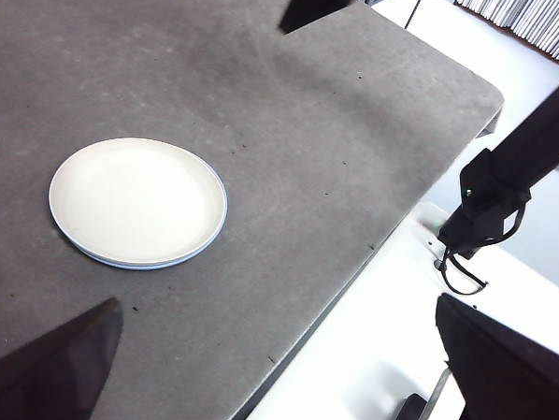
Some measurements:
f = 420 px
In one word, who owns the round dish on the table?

Unknown

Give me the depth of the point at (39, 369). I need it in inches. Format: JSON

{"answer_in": 3.4}

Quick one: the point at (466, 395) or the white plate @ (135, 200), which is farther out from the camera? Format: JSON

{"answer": "white plate @ (135, 200)"}

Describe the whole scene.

A pale round plate with a bluish rim sits on a grey, speckled tabletop with nothing on it. Blurry dark shapes show at the edges of the view, and black equipment with a cable is on the right. Beyond the table's edge there is a bright white area.

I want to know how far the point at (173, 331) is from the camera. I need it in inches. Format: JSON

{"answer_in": 18.2}

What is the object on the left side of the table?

It is a shallow round plate.

